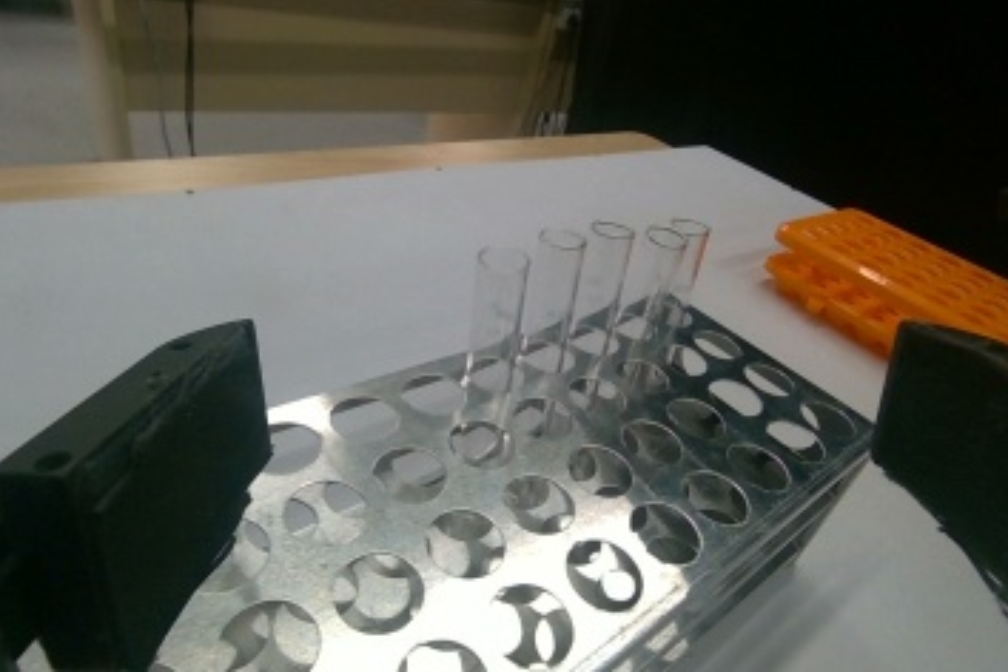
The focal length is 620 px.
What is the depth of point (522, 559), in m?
0.146
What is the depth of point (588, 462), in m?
0.175
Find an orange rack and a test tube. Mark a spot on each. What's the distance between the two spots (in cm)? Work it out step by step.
Orange rack: pixel (869, 277), depth ≈ 40.3 cm
Test tube: pixel (502, 266), depth ≈ 17.7 cm
Gap across the image ≈ 24.0 cm
Depth gap = 40.3 − 17.7 = 22.6 cm
Straight-line distance = √(gap across the image² + depth gap²) = √(24.0² + 22.6²) = 33.0 cm
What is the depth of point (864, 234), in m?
0.464
